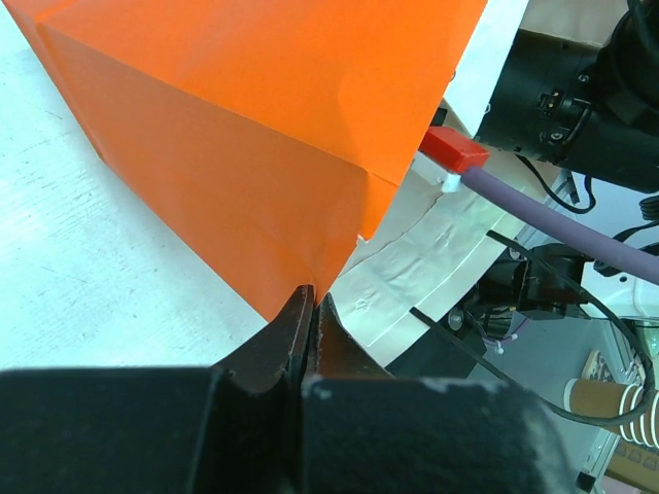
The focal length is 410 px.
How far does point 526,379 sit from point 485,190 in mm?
612

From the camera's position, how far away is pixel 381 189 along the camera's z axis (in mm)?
109

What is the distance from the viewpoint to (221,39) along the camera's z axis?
0.457 feet

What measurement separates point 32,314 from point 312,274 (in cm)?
25.1

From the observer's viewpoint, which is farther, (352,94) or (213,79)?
(213,79)

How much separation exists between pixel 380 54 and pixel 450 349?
479 mm

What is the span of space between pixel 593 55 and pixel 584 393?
69.0 centimetres

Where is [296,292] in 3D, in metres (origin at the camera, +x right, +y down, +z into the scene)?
(-0.011, 0.014, 0.136)

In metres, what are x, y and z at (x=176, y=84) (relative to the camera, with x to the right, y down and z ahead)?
(-0.055, -0.061, 0.146)

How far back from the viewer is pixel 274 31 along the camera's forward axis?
0.429 feet

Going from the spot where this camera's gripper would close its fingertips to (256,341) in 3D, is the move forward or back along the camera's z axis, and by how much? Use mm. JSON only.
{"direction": "back", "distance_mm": 55}

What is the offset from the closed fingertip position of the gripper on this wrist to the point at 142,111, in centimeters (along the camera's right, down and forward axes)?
(-7.2, -7.6, 1.9)

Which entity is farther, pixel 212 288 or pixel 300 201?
pixel 212 288

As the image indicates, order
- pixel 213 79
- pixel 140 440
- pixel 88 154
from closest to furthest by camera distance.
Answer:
1. pixel 140 440
2. pixel 213 79
3. pixel 88 154

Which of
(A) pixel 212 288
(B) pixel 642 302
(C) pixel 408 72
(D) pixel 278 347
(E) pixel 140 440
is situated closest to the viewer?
(E) pixel 140 440

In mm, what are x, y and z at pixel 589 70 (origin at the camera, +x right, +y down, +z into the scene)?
(115, -80, 176)

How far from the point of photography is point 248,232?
15.7 centimetres

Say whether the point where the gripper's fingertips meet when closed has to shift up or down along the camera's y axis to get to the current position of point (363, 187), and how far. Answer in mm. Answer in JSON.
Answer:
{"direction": "up", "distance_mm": 35}

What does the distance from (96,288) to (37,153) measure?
0.10 meters

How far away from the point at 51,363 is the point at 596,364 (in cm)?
84.9

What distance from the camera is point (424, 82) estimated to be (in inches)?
4.33

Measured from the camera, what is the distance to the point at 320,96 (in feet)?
0.39

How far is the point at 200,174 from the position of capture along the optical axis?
0.529ft

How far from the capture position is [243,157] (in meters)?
0.14

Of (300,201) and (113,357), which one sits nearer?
(300,201)

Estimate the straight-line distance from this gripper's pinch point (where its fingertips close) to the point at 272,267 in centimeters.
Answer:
2.1

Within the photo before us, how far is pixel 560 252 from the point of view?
1.464 feet
